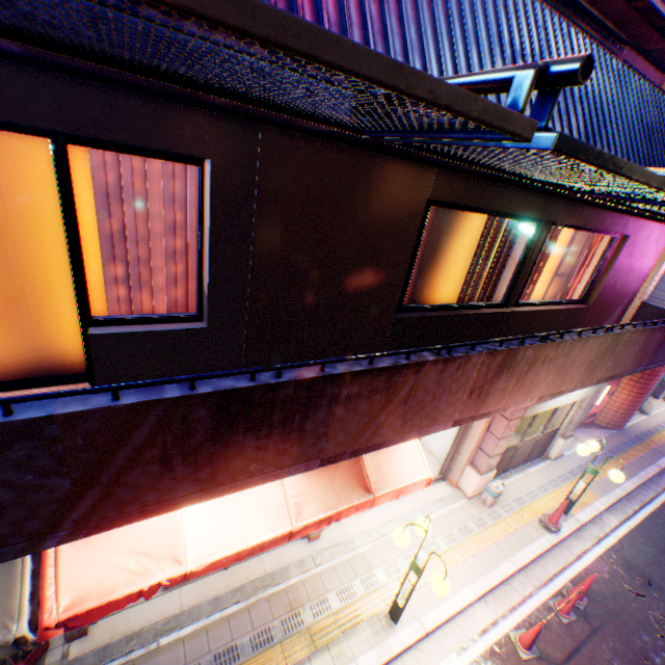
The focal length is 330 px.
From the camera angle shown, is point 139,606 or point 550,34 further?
point 139,606

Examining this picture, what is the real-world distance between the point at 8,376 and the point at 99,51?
344 cm

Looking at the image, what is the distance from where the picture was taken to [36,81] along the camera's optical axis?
7.32 ft

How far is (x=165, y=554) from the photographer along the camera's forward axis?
380 centimetres

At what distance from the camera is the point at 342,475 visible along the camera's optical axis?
5098mm

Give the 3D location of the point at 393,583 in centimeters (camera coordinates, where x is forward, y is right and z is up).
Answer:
(655, 120, -495)

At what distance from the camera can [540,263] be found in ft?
21.9

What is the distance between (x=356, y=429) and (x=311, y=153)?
2.83 metres

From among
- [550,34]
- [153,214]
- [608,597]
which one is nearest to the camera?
[153,214]

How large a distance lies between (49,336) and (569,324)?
9.47m

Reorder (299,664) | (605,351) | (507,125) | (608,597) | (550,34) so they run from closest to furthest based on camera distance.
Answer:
1. (507,125)
2. (550,34)
3. (299,664)
4. (605,351)
5. (608,597)

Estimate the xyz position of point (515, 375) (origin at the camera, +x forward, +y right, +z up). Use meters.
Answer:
(4.64, 2.56, -0.60)

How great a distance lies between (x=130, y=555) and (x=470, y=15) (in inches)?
244

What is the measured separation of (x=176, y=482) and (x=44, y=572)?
2067mm

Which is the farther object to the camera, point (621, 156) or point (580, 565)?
point (580, 565)

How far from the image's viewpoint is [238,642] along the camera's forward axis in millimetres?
5352

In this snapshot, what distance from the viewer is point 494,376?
14.3 feet

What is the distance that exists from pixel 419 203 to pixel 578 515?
31.9 ft

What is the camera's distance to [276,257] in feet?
11.8

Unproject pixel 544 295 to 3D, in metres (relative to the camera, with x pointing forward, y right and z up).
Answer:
(7.86, 5.03, 0.87)

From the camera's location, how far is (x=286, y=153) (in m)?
3.16

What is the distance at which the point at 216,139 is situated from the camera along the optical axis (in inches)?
112

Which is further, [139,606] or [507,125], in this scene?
[139,606]
